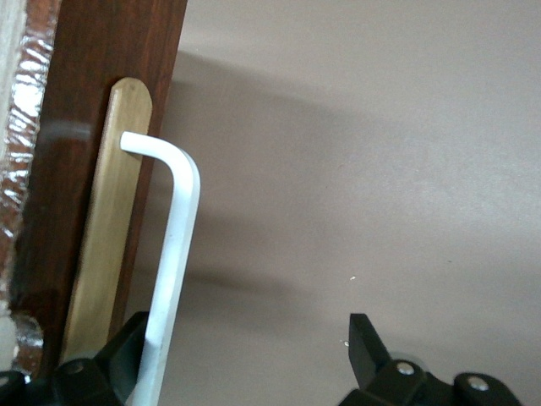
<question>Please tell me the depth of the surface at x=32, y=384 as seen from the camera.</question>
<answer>10.2 cm.</answer>
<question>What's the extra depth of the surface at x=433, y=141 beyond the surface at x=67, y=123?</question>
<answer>14.9 cm.</answer>
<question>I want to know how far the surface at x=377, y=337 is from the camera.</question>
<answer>12.7 cm.</answer>
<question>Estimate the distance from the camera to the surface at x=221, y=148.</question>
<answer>27.6 cm.</answer>
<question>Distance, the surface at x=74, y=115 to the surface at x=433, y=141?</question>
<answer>24.5 cm.</answer>
